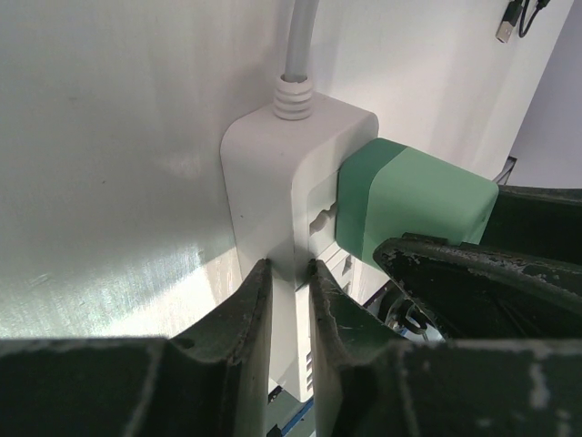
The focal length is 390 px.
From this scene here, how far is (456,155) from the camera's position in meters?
0.350

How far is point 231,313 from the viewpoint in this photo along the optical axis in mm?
92

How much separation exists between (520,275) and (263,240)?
0.080 m

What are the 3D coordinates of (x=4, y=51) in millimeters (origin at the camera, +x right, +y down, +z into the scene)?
(-54, -32, 74)

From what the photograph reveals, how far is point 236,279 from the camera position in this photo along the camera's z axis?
0.548ft

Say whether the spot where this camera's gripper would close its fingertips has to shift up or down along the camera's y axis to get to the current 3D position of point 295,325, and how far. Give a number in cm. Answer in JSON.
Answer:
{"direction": "down", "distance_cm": 2.4}

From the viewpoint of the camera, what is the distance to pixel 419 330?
40.6 centimetres

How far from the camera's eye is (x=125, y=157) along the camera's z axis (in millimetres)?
103

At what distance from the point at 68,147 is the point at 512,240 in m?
0.136

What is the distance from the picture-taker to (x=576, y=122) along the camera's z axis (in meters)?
0.541

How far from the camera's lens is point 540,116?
1.862 feet

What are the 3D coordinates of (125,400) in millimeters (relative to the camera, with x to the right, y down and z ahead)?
(-13, 14, 31)

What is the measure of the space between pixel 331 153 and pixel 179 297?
2.98 inches

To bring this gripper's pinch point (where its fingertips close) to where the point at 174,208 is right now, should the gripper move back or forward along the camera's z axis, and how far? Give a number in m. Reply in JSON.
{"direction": "back", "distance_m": 0.026}

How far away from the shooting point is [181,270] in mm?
138

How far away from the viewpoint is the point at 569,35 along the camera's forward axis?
50.6 centimetres

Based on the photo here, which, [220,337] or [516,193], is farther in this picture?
[516,193]

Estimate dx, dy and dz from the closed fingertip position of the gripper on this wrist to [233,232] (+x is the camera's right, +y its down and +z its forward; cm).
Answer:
(-2.2, -1.3, 0.2)

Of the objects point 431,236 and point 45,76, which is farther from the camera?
point 431,236

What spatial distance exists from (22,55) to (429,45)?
0.198 metres

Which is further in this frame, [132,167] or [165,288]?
[165,288]

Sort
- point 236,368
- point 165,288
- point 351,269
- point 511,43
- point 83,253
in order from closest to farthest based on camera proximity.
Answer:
point 236,368
point 83,253
point 165,288
point 351,269
point 511,43

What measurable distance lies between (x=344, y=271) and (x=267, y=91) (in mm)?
84

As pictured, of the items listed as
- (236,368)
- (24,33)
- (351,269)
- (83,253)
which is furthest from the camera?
(351,269)

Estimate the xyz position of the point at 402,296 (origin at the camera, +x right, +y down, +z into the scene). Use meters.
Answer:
(0.107, 0.074, 0.372)

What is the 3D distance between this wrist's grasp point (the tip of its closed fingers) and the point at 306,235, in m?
0.021
